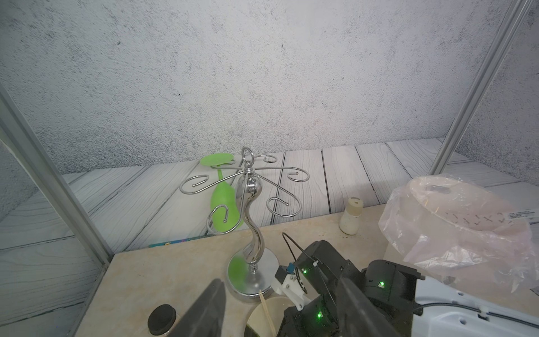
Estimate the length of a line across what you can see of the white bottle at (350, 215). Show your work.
Actual size: about 11.8 cm
Opposite edges: (346, 234), (356, 197)
Apparent size = sqrt((356 - 346)^2 + (234 - 197)^2) = 38 px
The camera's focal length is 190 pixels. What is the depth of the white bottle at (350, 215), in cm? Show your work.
Depth = focal length * actual size / apparent size = 190 * 11.8 / 38 = 59.0 cm
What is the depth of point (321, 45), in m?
0.442
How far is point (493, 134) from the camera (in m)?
0.592
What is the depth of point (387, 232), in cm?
38.8
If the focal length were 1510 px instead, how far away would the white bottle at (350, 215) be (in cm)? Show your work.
Depth = focal length * actual size / apparent size = 1510 * 11.8 / 38 = 468.9 cm
